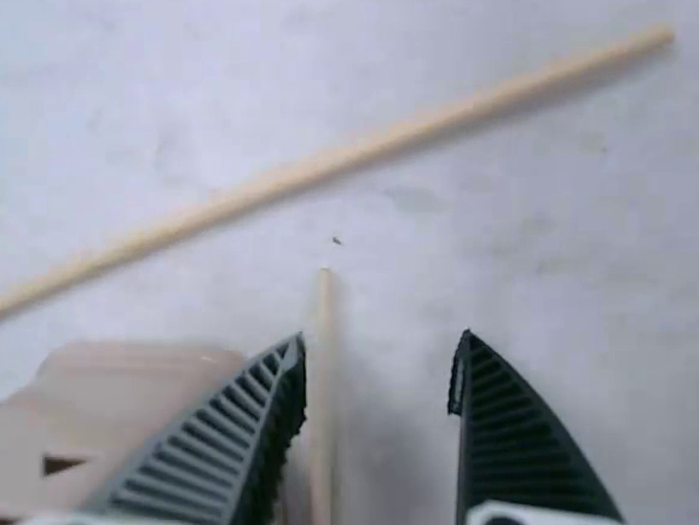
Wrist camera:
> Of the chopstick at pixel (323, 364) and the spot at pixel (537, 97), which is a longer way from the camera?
The chopstick at pixel (323, 364)
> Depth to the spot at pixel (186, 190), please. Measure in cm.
Around 13.4 centimetres
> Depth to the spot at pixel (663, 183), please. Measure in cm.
Around 11.3 centimetres
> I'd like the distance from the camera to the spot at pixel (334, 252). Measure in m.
Around 0.131 metres
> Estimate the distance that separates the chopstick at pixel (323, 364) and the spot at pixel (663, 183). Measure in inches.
Around 3.4 inches
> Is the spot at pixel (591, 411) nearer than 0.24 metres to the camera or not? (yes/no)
Yes
